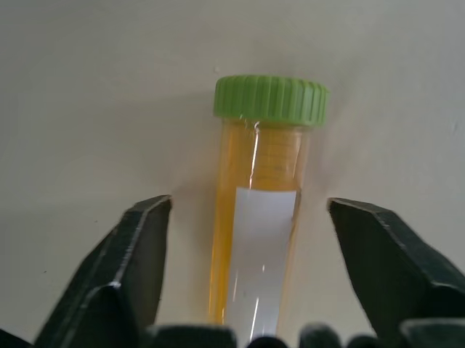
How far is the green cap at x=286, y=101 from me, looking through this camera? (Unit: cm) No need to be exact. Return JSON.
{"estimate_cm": 8}

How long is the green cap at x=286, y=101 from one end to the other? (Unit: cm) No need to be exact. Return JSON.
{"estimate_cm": 3}

